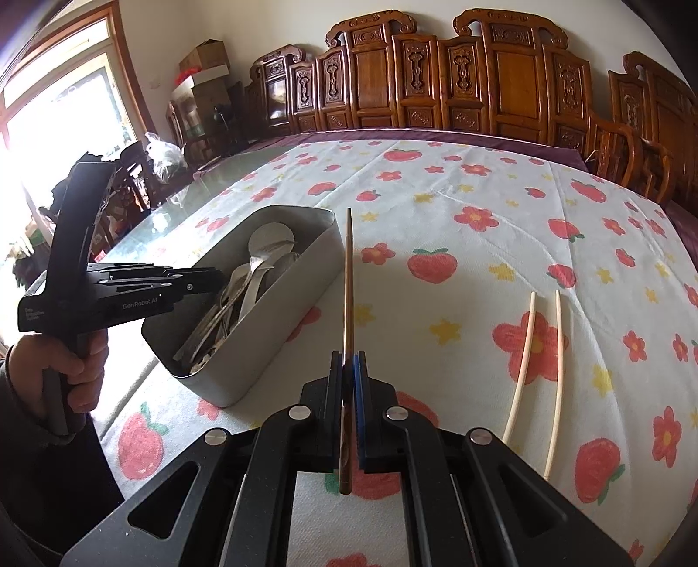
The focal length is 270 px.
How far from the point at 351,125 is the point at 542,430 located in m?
1.50

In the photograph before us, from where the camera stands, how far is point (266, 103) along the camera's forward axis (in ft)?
4.71

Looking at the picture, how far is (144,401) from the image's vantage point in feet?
0.67

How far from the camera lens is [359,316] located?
23.0 cm

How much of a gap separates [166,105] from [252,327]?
7.657 feet

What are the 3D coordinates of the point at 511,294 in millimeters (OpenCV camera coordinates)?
(147, 0, 209)

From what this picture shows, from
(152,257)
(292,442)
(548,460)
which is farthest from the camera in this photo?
(152,257)

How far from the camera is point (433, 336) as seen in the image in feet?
0.66

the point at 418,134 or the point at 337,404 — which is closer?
the point at 337,404

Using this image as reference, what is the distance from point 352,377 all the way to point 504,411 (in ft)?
0.39

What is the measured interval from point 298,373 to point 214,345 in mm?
87

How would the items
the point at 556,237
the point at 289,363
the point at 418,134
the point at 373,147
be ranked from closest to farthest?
the point at 289,363, the point at 556,237, the point at 373,147, the point at 418,134

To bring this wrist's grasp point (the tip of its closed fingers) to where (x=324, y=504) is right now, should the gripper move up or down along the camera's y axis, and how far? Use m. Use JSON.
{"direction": "down", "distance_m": 0.095}

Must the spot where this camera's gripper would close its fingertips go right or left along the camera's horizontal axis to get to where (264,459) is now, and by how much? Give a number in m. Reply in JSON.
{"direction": "left", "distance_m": 0.023}

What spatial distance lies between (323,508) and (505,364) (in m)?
0.16

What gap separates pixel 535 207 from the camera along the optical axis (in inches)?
11.44

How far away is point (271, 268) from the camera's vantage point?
258 mm

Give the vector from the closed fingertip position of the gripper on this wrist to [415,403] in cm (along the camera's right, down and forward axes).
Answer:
(4.5, 3.7, 3.8)

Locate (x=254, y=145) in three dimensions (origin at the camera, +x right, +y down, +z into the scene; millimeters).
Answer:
(-621, -997, 1517)

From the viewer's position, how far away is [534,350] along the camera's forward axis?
0.554 feet

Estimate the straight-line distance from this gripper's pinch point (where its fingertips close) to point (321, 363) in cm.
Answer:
8.1

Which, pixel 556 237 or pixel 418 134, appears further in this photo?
pixel 418 134

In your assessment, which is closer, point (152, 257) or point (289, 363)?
point (289, 363)

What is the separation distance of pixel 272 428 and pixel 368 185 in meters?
0.41

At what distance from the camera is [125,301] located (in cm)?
11.8

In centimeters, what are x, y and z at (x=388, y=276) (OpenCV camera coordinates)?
(3.9, -1.7, 25.6)

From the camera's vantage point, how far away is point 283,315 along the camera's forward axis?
214 mm
